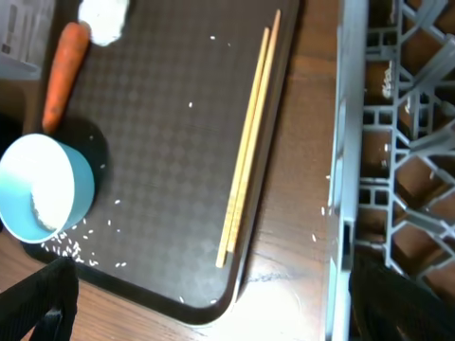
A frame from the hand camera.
How far and in which direction is the carrot from the gripper's fingertips? Give it as x, y, z in cm using camera axes x right, y down, z forward. -> (-16.5, -18.6, 26.1)
